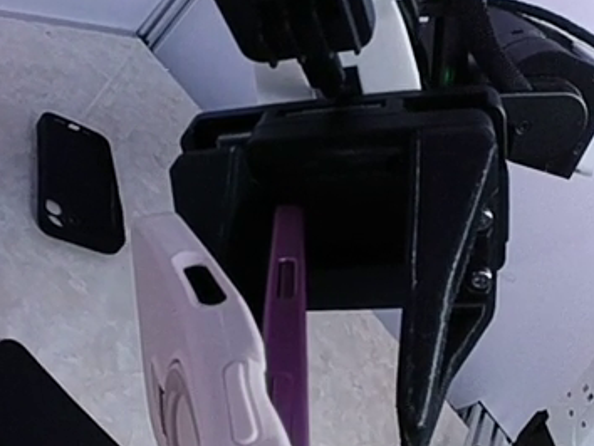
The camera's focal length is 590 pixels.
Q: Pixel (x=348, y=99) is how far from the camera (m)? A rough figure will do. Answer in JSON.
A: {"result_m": 0.17}
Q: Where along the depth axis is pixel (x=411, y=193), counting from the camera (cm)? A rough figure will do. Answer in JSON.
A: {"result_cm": 14}
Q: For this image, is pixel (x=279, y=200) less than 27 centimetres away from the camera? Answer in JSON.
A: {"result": true}
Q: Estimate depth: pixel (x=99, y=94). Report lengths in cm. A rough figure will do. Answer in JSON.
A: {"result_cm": 62}
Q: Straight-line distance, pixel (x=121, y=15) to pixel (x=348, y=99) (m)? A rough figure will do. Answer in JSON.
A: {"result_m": 0.75}
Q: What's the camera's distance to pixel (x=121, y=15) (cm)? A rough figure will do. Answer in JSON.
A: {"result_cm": 82}
